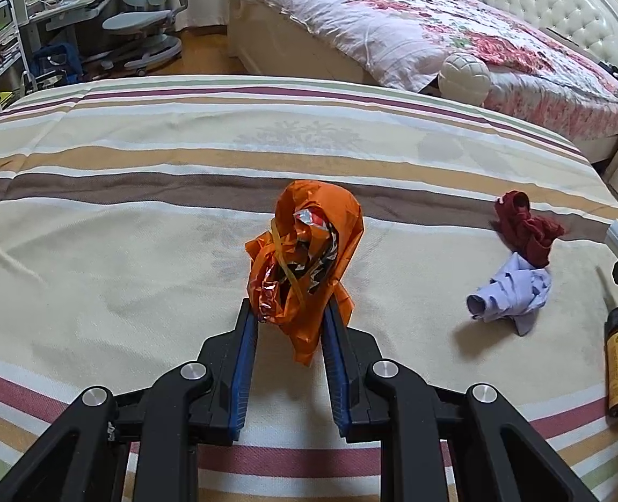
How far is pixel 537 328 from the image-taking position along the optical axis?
0.498 feet

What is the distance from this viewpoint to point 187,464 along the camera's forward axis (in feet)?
0.163

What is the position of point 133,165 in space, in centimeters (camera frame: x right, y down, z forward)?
(-12.1, -5.8, 19.8)

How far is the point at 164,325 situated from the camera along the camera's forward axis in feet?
0.442

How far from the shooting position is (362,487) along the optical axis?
102mm

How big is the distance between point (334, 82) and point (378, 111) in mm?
68

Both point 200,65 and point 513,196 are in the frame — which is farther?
point 200,65

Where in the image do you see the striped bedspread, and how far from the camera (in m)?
[123, 188], 0.183 m

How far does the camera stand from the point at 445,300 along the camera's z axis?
0.520ft

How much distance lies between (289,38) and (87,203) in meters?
1.032

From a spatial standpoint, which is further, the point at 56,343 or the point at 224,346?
the point at 56,343

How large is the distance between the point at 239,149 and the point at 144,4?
230.8 cm

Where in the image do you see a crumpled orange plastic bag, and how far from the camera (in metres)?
(310,263), 0.099 metres

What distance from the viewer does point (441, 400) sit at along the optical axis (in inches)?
2.84

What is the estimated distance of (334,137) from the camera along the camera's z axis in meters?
0.240

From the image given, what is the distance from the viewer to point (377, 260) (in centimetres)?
17.0

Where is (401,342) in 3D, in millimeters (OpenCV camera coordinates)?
(43, 42, 143)

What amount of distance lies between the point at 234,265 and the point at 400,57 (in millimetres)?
525
